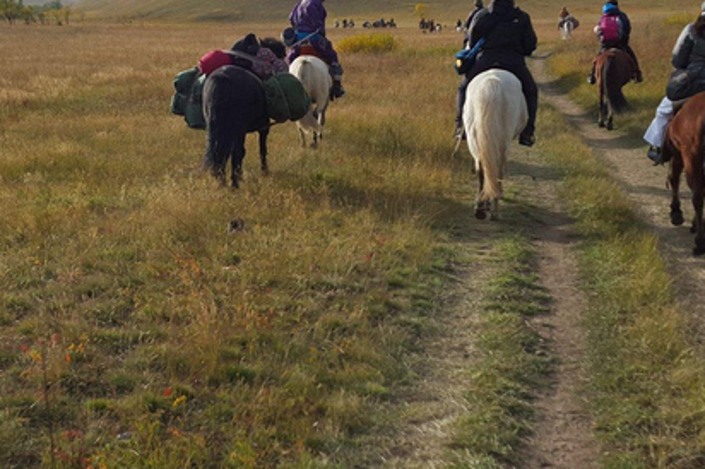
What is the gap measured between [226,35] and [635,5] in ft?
145

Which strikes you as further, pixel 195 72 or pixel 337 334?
pixel 195 72

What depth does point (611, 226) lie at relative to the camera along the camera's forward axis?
29.7ft

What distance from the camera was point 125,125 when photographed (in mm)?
15132

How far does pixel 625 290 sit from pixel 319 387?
340cm

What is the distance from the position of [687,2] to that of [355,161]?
78.6 meters

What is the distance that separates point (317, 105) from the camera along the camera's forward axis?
1385 cm

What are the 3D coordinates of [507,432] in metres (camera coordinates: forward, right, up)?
(4.56, 0.93, -1.22)

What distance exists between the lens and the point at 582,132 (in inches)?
627

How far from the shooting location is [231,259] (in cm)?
761

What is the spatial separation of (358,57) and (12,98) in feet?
51.9

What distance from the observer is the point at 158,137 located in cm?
1392

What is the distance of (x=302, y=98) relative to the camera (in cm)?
1085

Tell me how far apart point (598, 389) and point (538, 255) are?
3152 mm

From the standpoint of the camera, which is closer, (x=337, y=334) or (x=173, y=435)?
(x=173, y=435)

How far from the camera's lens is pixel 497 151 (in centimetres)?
904

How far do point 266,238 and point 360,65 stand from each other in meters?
20.2

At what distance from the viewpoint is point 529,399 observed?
16.6 ft

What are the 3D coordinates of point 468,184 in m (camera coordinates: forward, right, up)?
(11.50, 1.71, 0.75)

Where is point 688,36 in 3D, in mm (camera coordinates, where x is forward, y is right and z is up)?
(9483, 3955, 2337)

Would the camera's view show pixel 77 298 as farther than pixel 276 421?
Yes

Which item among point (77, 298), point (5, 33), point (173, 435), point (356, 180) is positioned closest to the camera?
point (173, 435)

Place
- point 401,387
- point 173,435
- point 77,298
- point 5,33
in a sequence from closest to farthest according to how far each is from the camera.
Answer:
point 173,435, point 401,387, point 77,298, point 5,33
